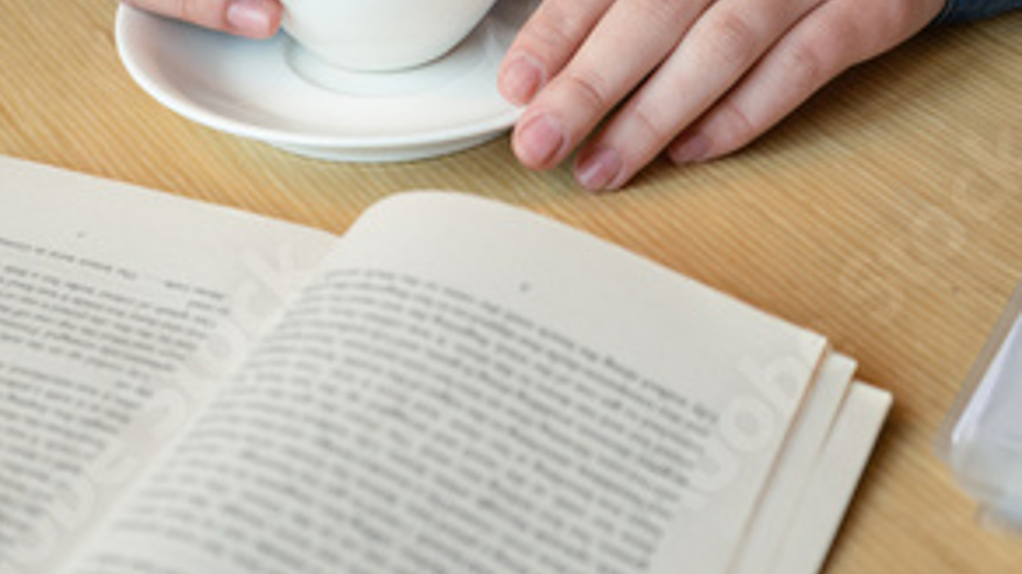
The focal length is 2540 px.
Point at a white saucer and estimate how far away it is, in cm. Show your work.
Pixel: (334, 96)
Edges: (145, 89), (495, 75)
Size in pixels = √((495 − 145)² + (89 − 75)²) = 350 px
Physical size ≈ 11.9 cm
Distance from the camera = focal length × physical size ÷ size in pixels = 2540 × 11.9 ÷ 350 = 86.4 cm
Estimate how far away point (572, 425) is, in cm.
70.6
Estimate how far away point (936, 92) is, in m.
0.871
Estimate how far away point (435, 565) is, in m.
0.670
